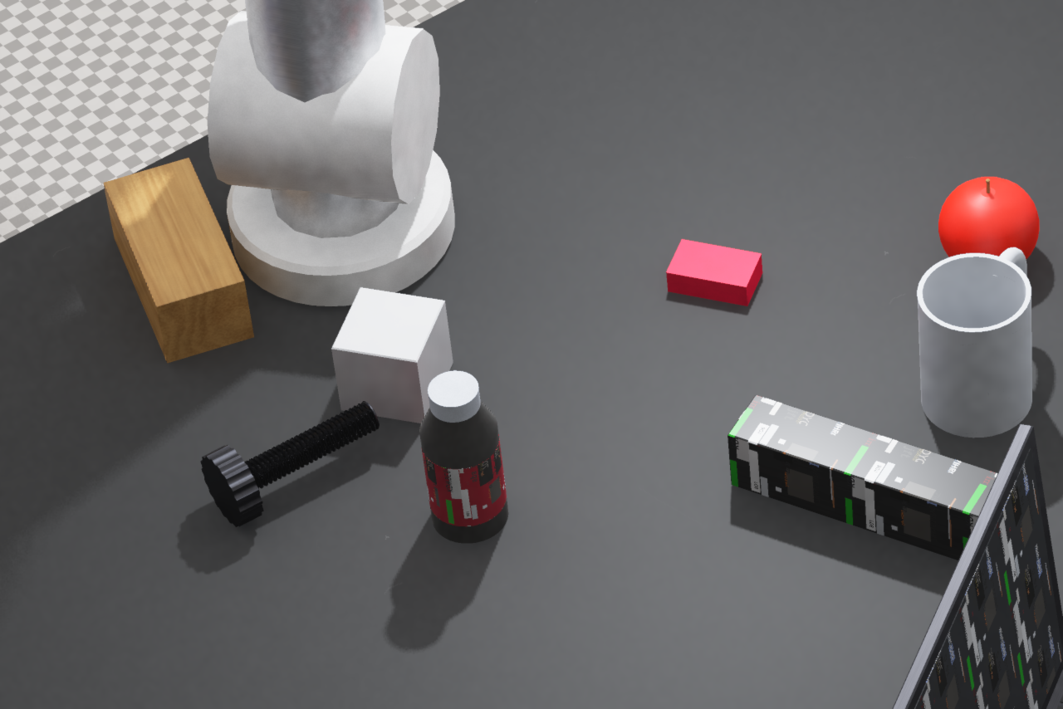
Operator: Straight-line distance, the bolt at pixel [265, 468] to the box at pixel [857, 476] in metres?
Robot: approximately 0.4 meters
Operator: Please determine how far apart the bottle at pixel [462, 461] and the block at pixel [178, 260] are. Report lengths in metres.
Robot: approximately 0.3 meters
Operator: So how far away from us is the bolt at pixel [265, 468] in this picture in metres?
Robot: approximately 2.8 meters
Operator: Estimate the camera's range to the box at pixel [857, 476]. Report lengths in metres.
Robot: approximately 2.8 meters
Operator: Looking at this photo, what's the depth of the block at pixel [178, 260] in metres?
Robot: approximately 2.9 meters
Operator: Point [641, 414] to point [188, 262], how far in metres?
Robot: approximately 0.3 meters
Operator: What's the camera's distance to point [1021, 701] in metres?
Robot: approximately 2.6 meters
